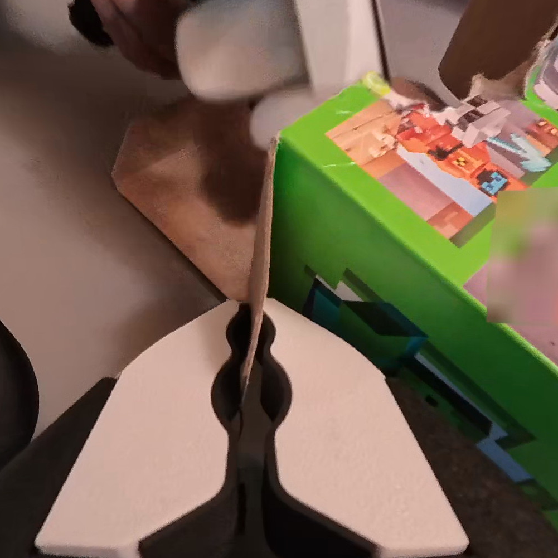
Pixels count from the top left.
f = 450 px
Prompt: How much distance separates the camera from the spot at 472,544?
(a) 3 cm
(b) 9 cm
(c) 6 cm
(d) 4 cm
Response: c

Prompt: Give the depth of the spot at 522,411 relative to the camera.
(a) 2 cm
(b) 4 cm
(c) 10 cm
Response: c

Prompt: farther from camera: the spot at 395,151 than the spot at 253,73?
(a) No
(b) Yes
Response: a

Prompt: Say which is nearer to the lens: the spot at 162,459 or the spot at 34,363.
(a) the spot at 162,459
(b) the spot at 34,363
Response: a

Prompt: How far would I have to move to get from the spot at 395,151 to the spot at 34,363 in a straight line?
(a) 7 cm
(b) 3 cm
(c) 14 cm
(d) 2 cm
Response: c

Prompt: What is the distance between the camera and the spot at 102,9?
(a) 17 cm
(b) 28 cm
Response: a

